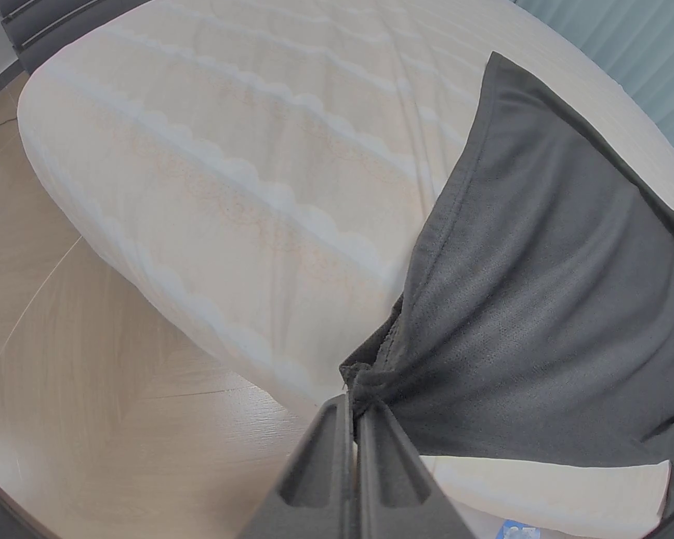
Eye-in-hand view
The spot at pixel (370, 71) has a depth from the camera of 0.213 metres.
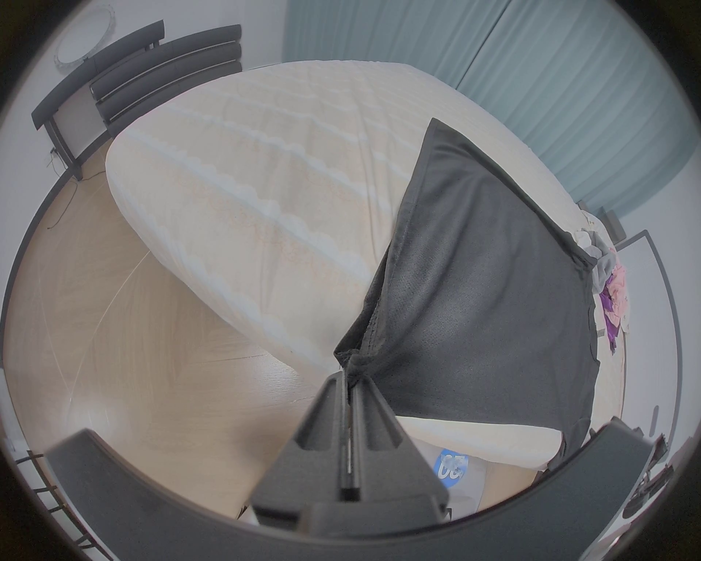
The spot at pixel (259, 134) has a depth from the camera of 0.177 metres.
